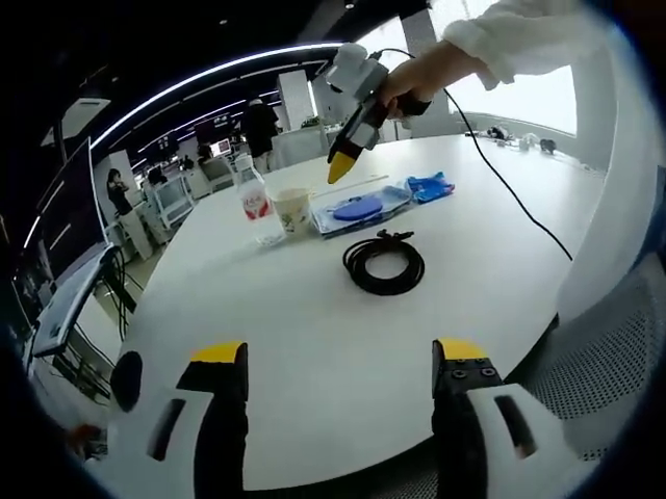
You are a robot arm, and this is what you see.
**Question:** how far apart the paper cup at [289, 203] and the bottle at [251, 186]
No need to be exact. Reply in plain English.
**Answer:** The distance separating the paper cup at [289, 203] and the bottle at [251, 186] is roughly 76 millimeters.

**Question:** Can I get the width of the paper cup? No need to be exact. Reply in plain English.
**Answer:** The real width of the paper cup is roughly 62 millimeters.

**Question:** Depth estimate for the paper cup, please. No need to be exact. Reply in plain English.
**Answer:** The depth of the paper cup is 374 millimeters.

**Question:** From the camera, how far is the bottle? No need to be exact. Reply in plain English.
**Answer:** The camera's distance to the bottle comes out to 351 millimeters.

